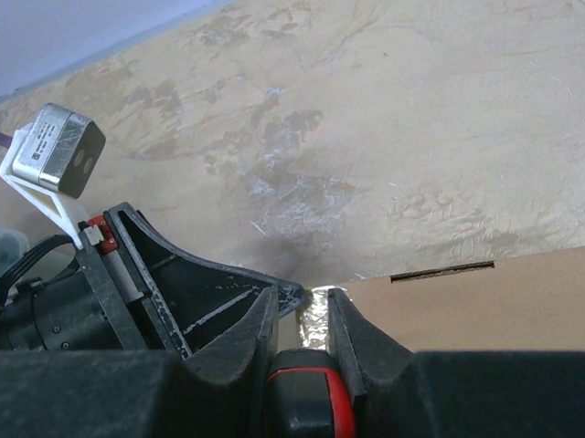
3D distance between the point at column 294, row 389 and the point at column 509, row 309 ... 18.5 cm.
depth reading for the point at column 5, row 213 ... 50.0 cm.
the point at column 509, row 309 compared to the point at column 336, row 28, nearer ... The point at column 509, row 309.
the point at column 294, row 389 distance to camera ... 8.7 cm.
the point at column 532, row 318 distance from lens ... 21.7 cm.
